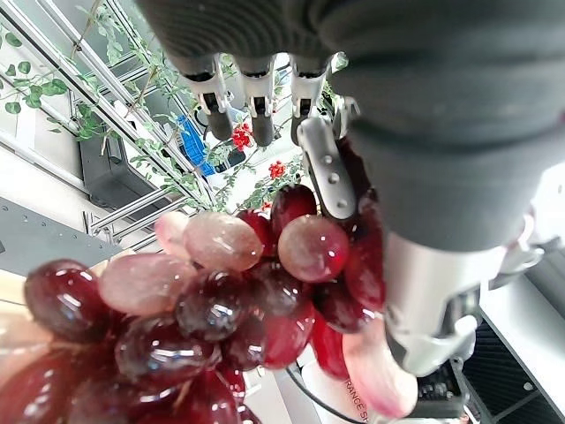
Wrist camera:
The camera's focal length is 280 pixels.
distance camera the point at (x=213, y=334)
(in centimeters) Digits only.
8.9

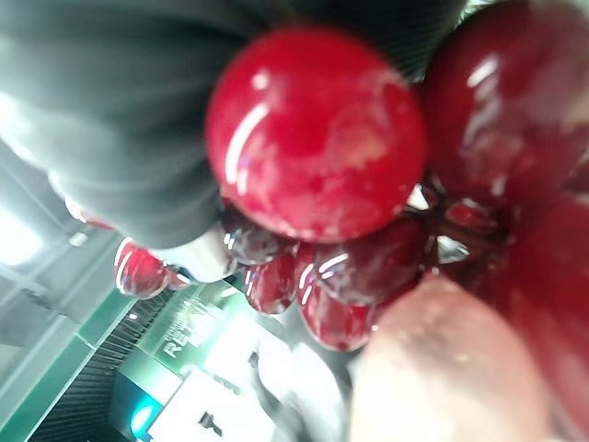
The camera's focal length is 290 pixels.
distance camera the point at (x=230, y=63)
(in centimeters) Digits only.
5.5

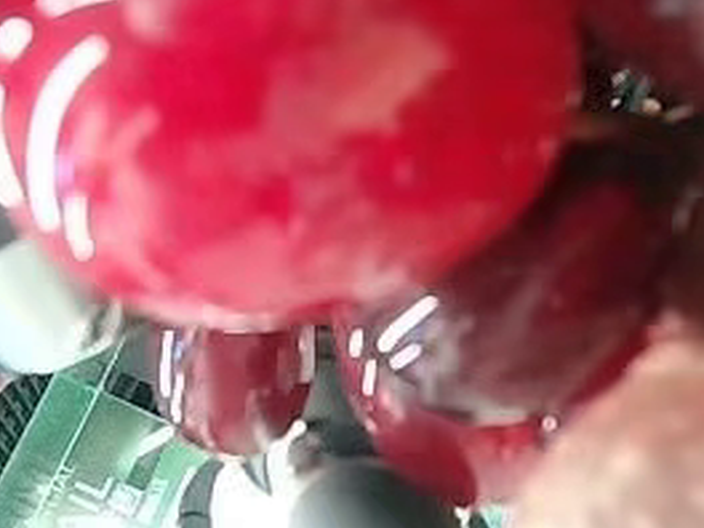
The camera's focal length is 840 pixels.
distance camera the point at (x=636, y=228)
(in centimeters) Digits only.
7.1

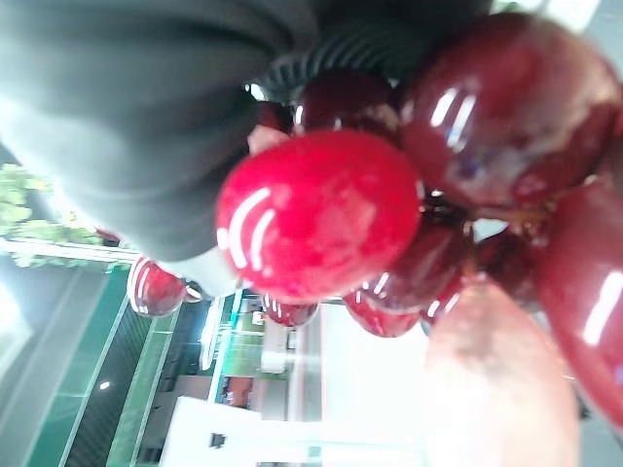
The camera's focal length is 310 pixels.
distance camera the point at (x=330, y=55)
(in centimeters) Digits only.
7.0

